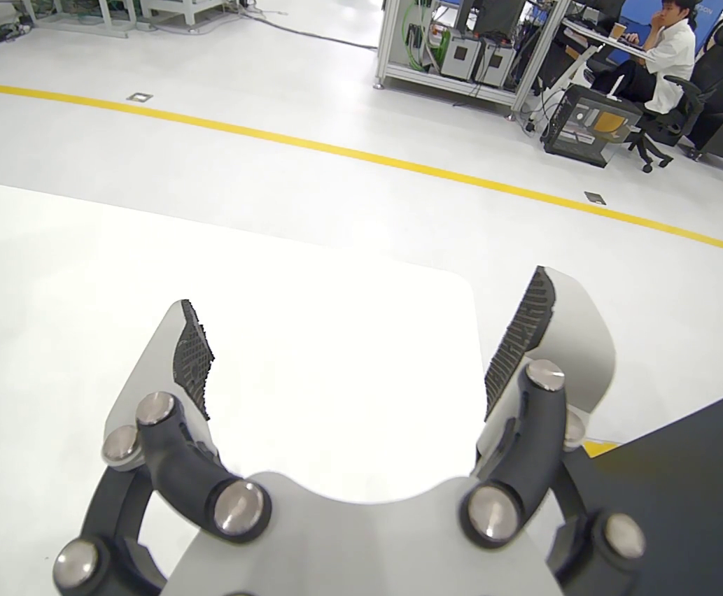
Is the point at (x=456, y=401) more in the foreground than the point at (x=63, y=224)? Yep.
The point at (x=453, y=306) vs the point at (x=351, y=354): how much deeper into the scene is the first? Approx. 63 millimetres.
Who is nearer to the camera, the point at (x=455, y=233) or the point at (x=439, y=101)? The point at (x=455, y=233).
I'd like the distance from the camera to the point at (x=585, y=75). Approx. 2368 millimetres.
